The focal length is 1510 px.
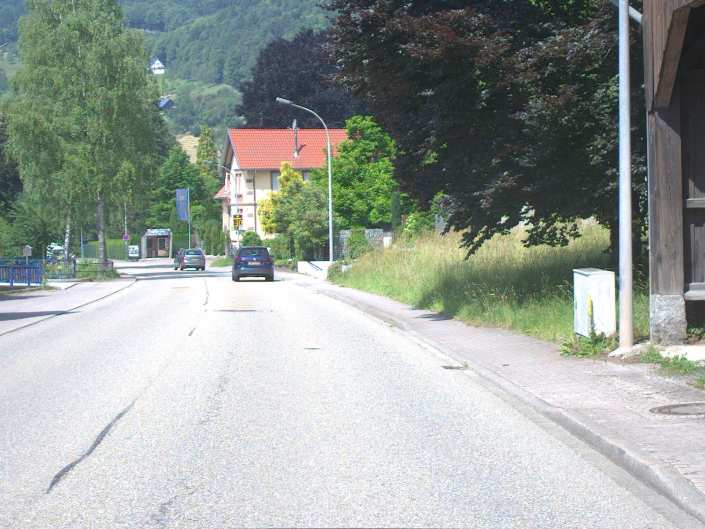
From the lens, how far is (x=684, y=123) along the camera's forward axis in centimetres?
1717

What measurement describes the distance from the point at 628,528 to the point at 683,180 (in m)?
9.71

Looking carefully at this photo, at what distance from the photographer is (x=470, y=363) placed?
1909 centimetres

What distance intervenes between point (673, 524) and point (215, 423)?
16.6 feet

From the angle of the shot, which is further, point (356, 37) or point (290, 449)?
point (356, 37)

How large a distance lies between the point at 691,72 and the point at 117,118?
6062 centimetres

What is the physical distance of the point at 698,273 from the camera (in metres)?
17.5

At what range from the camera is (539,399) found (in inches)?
570

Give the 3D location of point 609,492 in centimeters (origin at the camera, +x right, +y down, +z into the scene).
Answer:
(158, 139, 928)

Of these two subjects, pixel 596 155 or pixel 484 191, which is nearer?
pixel 596 155

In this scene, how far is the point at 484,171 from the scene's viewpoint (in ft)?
79.9

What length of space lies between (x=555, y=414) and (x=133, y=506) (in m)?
5.56

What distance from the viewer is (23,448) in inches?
432

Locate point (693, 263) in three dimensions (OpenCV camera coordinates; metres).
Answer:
(3.90, -0.01, 17.29)

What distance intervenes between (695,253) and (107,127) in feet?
200

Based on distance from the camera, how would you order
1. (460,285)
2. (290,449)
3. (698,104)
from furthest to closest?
(460,285), (698,104), (290,449)

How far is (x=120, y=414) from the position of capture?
12962mm

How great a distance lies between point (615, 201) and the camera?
23669mm

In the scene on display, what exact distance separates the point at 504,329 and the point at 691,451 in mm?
13775

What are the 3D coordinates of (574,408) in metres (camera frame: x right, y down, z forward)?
(1.98, 1.27, 13.44)

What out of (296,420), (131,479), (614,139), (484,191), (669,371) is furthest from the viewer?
(484,191)

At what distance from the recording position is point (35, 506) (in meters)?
8.58

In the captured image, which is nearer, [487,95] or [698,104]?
[698,104]
